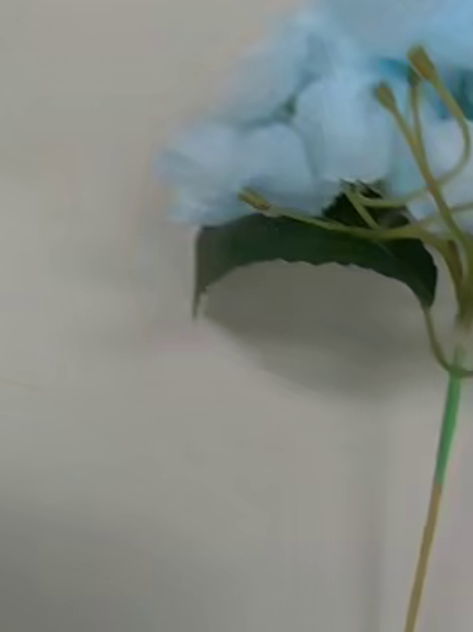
- farther one between pixel (309,101) and pixel (302,334): Pixel (302,334).
- the stem at (422,558) depth (from camera): 0.247m.
- pixel (39,609) z distance from camera: 0.284m.
- the stem at (422,558) distance from pixel (309,101): 0.162m.
